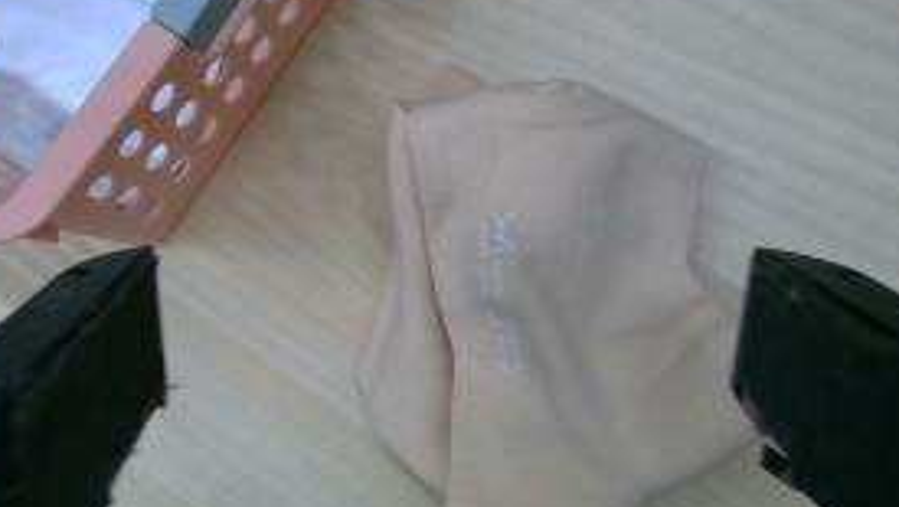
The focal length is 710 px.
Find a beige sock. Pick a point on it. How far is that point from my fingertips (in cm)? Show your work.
Where the fingertips would meet: pixel (440, 293), depth ≈ 11.2 cm
Beige sock: pixel (580, 371), depth ≈ 21.3 cm
Ahead = object depth − fingertip depth = 21.3 − 11.2 = 10.1 cm
Right of the fingertips ≈ 5.0 cm
Down from the fingertips ≈ 3.1 cm
Distance = √(ahead² + right² + down²) = √(10.1² + 5.0² + 3.1²) = 11.7 cm
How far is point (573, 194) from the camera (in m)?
0.219
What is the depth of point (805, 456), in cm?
8.0
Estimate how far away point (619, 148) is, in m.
0.219
